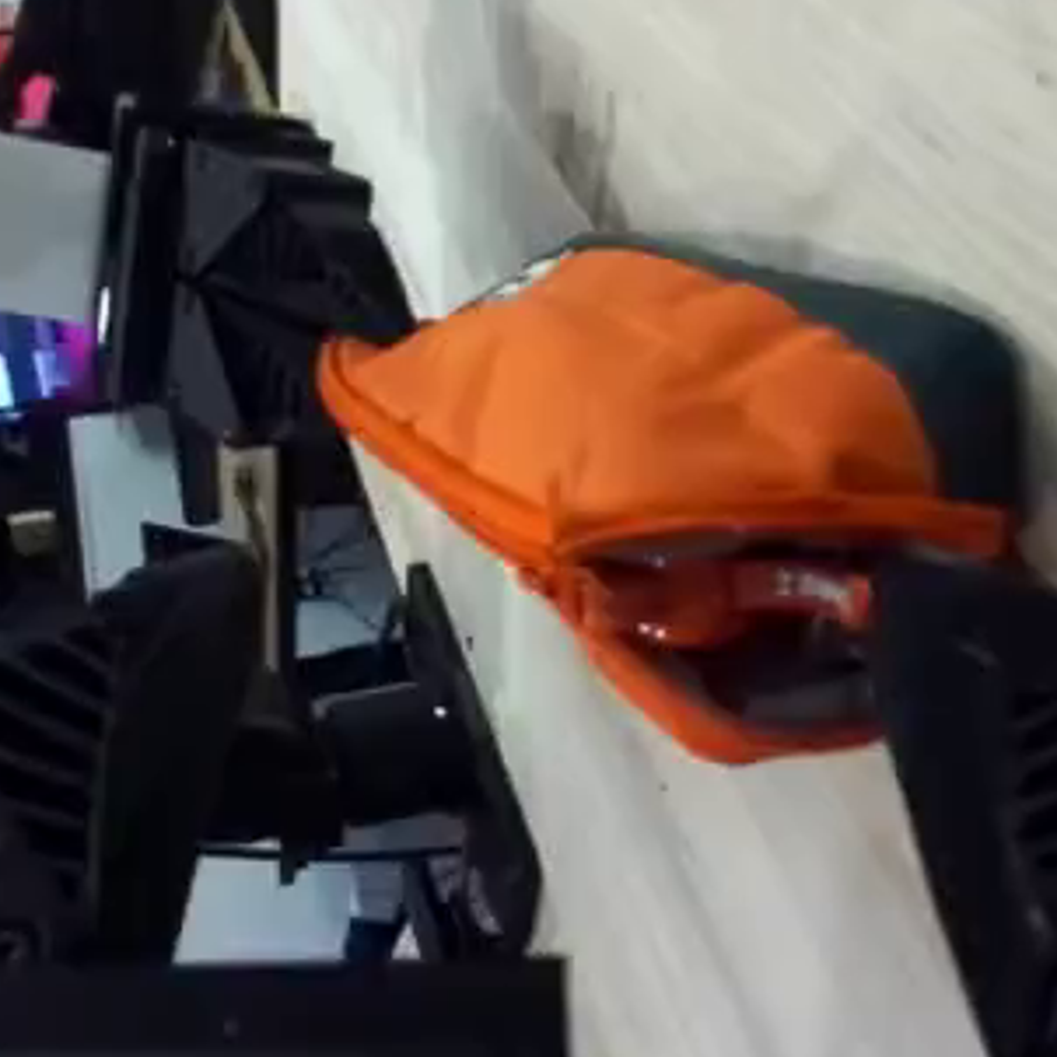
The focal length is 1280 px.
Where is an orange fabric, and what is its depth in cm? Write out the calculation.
Location: (621, 407)
Opposite edges: (533, 587), (792, 312)
Apparent size = √((792 − 533)² + (587 − 312)²) = 378 px
Actual size ≈ 7.1 cm
Distance from the camera = focal length × actual size / apparent size = 1280 × 7.1 / 378 = 24.0 cm
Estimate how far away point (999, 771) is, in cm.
13.2
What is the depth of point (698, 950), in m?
0.403
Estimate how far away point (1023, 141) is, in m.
0.219
